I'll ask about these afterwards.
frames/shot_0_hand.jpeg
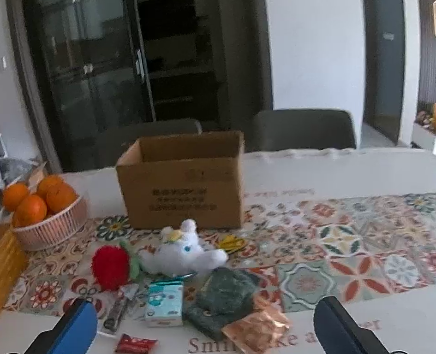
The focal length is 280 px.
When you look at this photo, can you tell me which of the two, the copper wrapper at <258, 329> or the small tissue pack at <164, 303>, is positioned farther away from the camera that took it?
As for the copper wrapper at <258, 329> and the small tissue pack at <164, 303>, the farther away is the small tissue pack.
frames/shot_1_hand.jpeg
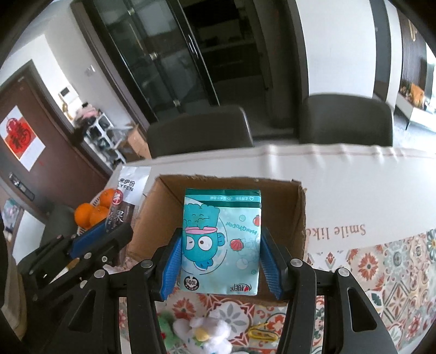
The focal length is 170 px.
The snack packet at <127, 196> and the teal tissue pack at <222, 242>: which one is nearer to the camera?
Checking the snack packet at <127, 196> against the teal tissue pack at <222, 242>, the one with less depth is the teal tissue pack.
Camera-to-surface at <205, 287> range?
The surface at <205, 287> has a depth from the camera of 3.8 inches.
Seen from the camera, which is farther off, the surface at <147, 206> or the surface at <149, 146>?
Of the surface at <147, 206> and the surface at <149, 146>, the camera is farther from the surface at <149, 146>.
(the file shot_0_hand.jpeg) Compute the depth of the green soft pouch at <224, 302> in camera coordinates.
The depth of the green soft pouch at <224, 302> is 14.3 inches.
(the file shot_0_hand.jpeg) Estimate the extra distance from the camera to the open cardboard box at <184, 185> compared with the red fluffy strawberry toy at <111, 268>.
With the red fluffy strawberry toy at <111, 268> set to zero depth, the open cardboard box at <184, 185> sits at 4.1 inches.
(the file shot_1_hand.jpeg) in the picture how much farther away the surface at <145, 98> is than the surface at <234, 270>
Subtracting the depth of the surface at <234, 270> from that of the surface at <145, 98> gives 48.3 inches.
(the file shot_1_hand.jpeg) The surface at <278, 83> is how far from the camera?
Seen from the camera, the surface at <278, 83> lies at a depth of 45.7 inches.
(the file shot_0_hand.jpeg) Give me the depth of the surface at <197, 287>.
The z-distance from the camera to the surface at <197, 287> is 16.8 inches.
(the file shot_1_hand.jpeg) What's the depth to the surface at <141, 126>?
Seen from the camera, the surface at <141, 126> lies at a depth of 58.5 inches.
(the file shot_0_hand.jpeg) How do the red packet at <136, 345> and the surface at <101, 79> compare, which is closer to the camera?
Comparing the red packet at <136, 345> with the surface at <101, 79>, the nearer to the camera is the red packet at <136, 345>.
